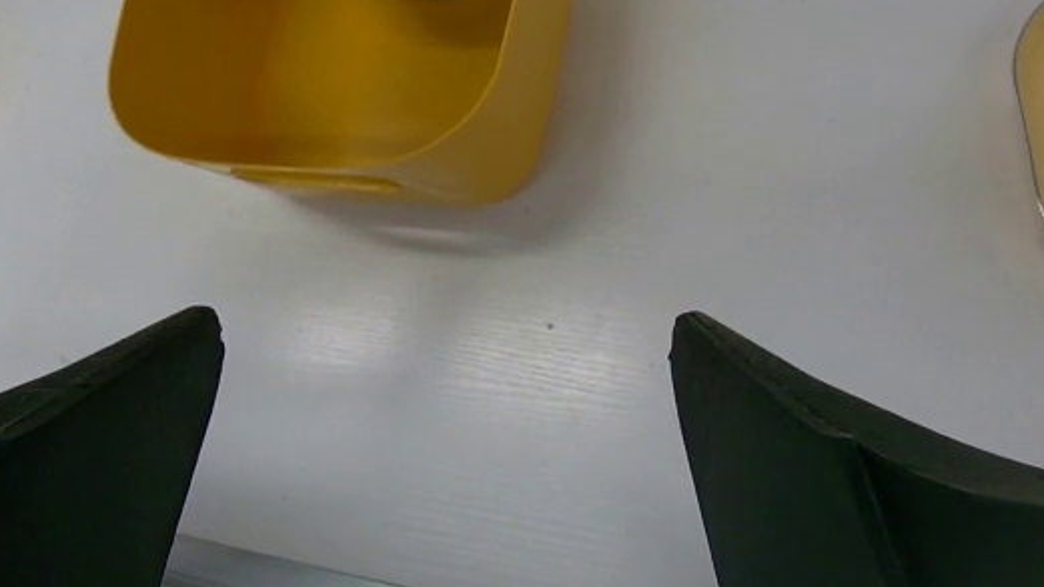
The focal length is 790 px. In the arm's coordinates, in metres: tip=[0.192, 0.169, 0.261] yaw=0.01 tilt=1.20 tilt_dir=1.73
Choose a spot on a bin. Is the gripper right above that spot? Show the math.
Bin: pixel (345, 55)
Going straight down, the gripper lands at: (649, 414)
Error right in the picture ≈ -0.168 m
Error up in the picture ≈ 0.215 m
Picture right, in the arm's axes = (cos(yaw), sin(yaw)) = (cos(0.01), sin(0.01)) = (1.000, 0.010)
Picture up, in the arm's axes = (-sin(yaw), cos(yaw)) = (-0.010, 1.000)
Move = error right · picture right + error up · picture up = -0.168 · (1.000, 0.010) + 0.215 · (-0.010, 1.000) = (-0.170, 0.213) m
Goal = tip + move = (0.192, 0.169) + (-0.170, 0.213) = (0.022, 0.382) m
Distance to move = √((-0.170)² + 0.213²) = 0.273 m
Lined up (within 0.02 m)? 0.273 ≥ 0.02, so no
